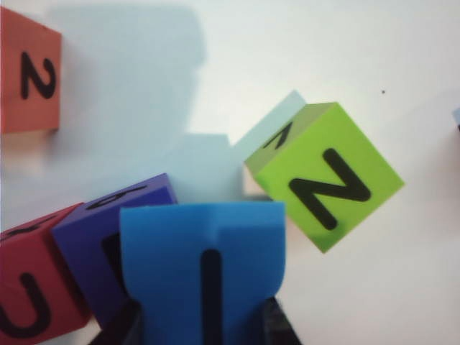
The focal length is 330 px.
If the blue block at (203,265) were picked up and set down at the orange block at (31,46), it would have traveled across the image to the left.
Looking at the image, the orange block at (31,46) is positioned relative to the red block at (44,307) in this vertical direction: up.
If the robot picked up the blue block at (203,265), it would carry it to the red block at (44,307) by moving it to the left in the frame.
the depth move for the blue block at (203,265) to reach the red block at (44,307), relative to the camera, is farther
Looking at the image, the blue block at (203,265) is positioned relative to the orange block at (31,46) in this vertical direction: down.
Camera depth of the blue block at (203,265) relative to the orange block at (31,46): closer.
